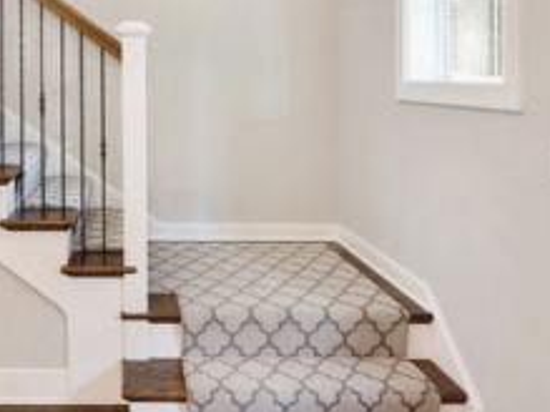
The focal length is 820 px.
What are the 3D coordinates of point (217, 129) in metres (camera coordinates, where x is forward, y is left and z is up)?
(4.74, 0.34, 0.44)

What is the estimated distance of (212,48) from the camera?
4685mm

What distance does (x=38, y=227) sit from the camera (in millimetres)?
3130

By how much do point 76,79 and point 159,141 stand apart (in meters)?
0.60

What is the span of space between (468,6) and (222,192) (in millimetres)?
1791

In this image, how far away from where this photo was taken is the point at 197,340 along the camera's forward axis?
10.8 ft

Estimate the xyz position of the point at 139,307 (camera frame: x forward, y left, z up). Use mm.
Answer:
(3254, 544, -407)

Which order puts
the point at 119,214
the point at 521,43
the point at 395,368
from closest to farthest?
1. the point at 521,43
2. the point at 395,368
3. the point at 119,214

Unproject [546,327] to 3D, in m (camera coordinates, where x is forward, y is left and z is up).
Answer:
(2.59, -0.76, -0.35)

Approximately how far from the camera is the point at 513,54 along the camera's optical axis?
9.04 feet

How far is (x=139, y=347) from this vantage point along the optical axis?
326 centimetres

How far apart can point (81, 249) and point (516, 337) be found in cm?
172

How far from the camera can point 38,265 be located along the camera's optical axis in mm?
3165

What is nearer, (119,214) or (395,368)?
(395,368)

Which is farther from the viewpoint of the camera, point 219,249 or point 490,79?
point 219,249

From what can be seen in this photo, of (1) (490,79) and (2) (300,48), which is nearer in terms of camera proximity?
(1) (490,79)

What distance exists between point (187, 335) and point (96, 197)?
4.93 feet

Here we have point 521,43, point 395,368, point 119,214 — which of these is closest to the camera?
point 521,43

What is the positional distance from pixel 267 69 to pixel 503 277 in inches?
89.6

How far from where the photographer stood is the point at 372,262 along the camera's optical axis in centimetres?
421

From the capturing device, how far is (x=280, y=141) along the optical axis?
15.8 feet

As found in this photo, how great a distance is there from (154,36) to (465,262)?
7.59 feet

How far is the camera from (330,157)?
4.85 m
